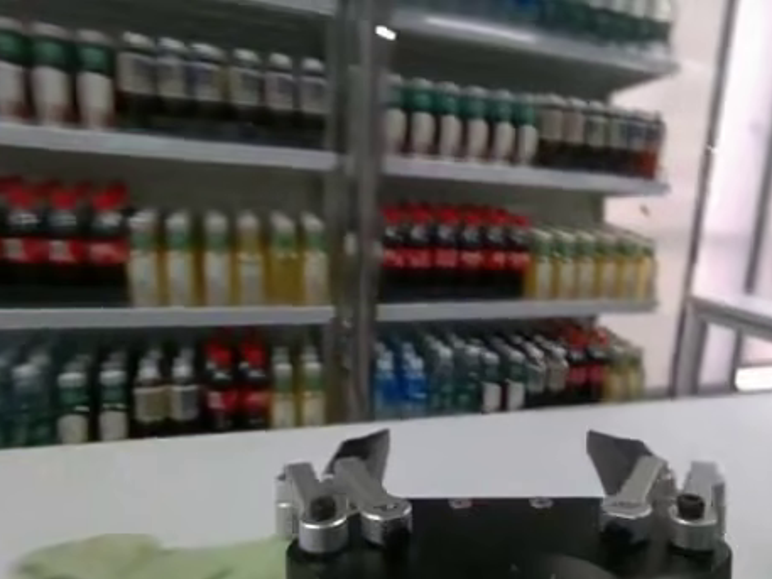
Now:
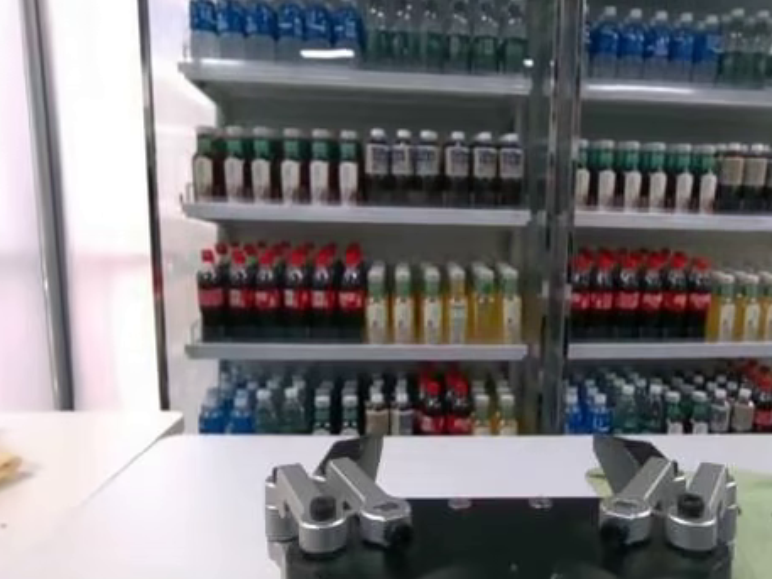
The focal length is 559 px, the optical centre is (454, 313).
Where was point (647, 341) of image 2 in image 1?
[464, 301]
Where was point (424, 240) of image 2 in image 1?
[210, 182]
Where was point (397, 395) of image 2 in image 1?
[177, 368]
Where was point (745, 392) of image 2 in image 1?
[559, 351]
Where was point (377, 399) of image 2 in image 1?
[149, 373]
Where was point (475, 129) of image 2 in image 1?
[268, 48]
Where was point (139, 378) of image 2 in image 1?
out of view
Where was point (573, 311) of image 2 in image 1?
[385, 269]
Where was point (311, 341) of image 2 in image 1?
[51, 306]
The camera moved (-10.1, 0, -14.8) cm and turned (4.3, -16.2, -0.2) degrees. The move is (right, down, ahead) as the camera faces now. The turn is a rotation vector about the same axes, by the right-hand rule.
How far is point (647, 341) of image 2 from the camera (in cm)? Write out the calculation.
Match in image 1: (464, 301)
Lens distortion: small
With the camera's turn undone = (464, 301) rotated by (-4.3, 16.2, 0.2) degrees = (627, 344)
Parallax in x = 627 - 647 = -20 px
Pixels from centre = 627 - 454 = 173 px
Depth = (focal length · move right - pixels from centre · move ahead) / parallax = (559 · (-10.1) - 173 · (-14.8)) / (-20) = (-5645.9 - (-2560.4)) / (-20) = -3085.5 / (-20) = 154.3 cm
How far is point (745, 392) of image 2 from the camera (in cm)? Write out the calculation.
Match in image 1: (559, 351)
Lens distortion: small
With the camera's turn undone = (559, 351) rotated by (-4.3, 16.2, 0.2) degrees = (738, 401)
Parallax in y = 401 - 392 = 9 px, too small to triangulate
Depth by eye ≈ 158.8 cm
